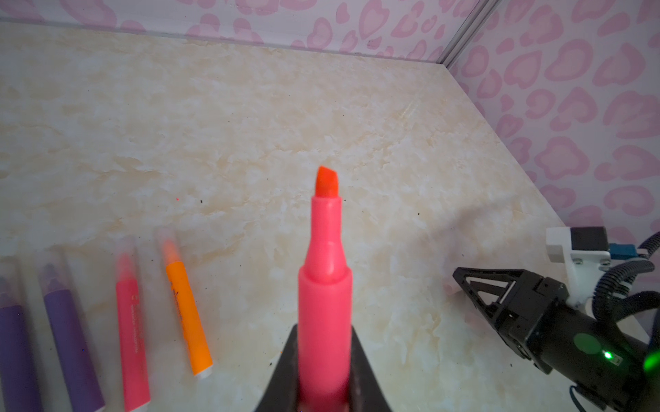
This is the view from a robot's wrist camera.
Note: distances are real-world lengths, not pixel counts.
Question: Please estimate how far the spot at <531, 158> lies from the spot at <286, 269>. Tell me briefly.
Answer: 653mm

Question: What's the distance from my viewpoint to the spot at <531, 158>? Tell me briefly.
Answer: 562mm.

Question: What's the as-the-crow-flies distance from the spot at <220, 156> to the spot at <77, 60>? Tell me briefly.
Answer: It's about 218mm.

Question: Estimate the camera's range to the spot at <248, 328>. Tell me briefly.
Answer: 226mm or so.

